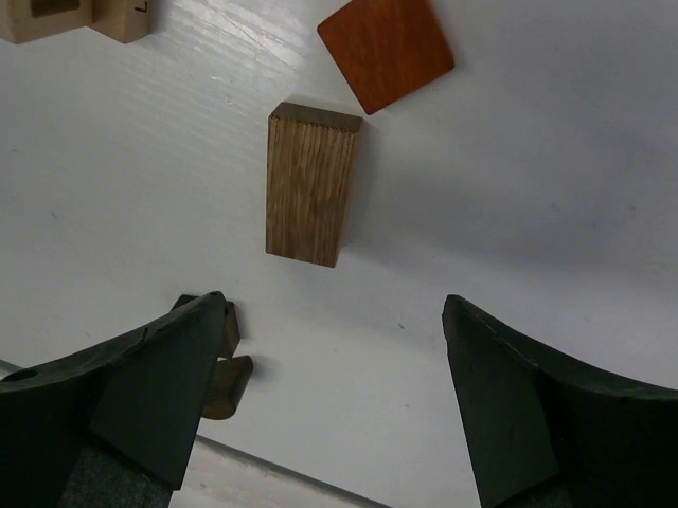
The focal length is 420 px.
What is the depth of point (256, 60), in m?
0.139
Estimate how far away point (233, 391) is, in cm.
22.7
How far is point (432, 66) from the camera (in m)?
0.120
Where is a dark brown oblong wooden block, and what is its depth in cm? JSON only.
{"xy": [311, 142], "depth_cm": 13.9}
